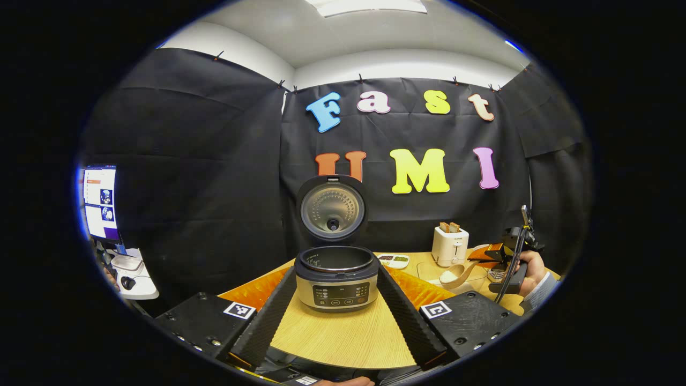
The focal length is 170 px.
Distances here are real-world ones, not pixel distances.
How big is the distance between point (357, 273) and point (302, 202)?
0.274 meters

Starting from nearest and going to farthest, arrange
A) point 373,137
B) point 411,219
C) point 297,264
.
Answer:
point 297,264 < point 411,219 < point 373,137

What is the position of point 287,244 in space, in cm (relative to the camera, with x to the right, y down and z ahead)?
(-37.8, 39.2, 108.4)

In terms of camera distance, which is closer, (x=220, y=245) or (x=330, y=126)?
(x=220, y=245)

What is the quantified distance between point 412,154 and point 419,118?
30.2 cm

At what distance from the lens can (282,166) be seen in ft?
3.545

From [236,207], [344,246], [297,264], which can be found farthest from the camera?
[236,207]

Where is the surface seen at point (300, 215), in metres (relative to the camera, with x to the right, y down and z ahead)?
(-0.126, 0.072, 0.503)

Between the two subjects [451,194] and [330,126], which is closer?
[451,194]

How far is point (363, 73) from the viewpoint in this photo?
105.5cm

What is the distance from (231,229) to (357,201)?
720 mm

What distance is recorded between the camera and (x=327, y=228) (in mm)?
526

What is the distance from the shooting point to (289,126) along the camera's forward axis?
110.4 cm

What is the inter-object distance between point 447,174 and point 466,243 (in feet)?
1.694

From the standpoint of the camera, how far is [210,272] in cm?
60.2

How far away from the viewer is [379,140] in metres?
1.001

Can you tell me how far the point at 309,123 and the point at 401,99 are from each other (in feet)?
2.225

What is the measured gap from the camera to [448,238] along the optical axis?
22.05 inches

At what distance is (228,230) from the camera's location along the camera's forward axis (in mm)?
748

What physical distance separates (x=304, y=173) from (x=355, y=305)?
2.993ft

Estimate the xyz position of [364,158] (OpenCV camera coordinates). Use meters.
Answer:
(0.133, -0.243, 1.007)

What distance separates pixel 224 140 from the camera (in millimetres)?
734

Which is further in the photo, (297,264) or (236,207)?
(236,207)
